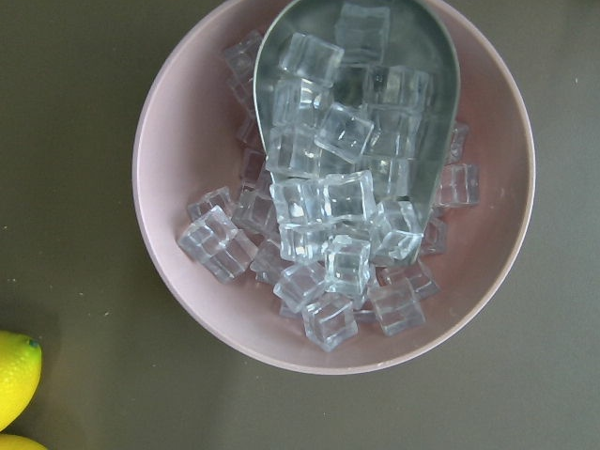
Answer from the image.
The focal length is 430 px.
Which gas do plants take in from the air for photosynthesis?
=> Carbon dioxide
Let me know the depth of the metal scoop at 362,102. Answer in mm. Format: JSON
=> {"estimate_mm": 226}
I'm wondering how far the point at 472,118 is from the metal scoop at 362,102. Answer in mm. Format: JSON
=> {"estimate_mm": 70}
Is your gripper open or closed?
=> Can't tell; no gripper is visible
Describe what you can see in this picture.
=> A pink bowl of clear ice-like cubes with a grey scoop in it sits on a grey-brown surface, with yellow lemon-like fruit at the lower left edge.
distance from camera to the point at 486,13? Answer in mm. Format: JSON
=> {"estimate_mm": 302}
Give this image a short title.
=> Scoop in a bowl of cubes
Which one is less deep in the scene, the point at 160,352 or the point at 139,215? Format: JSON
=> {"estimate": "point at 139,215"}
